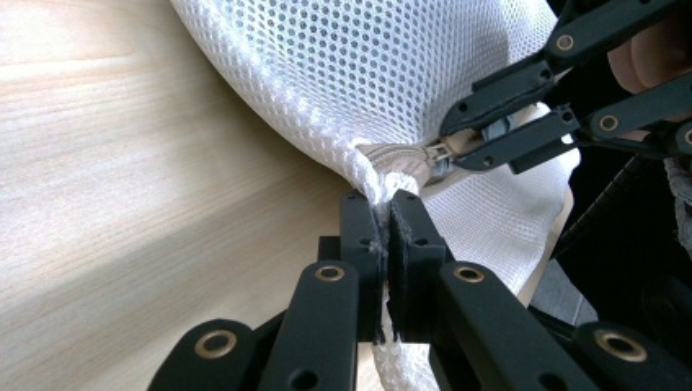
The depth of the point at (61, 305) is 105 mm.
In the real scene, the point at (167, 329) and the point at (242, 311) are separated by 26 mm, point to point.
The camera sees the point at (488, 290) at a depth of 66 mm.
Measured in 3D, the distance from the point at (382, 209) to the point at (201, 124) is 96 mm.
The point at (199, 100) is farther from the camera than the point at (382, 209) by 54 mm.
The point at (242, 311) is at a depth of 135 mm.
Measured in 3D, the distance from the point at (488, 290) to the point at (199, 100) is 143 mm.
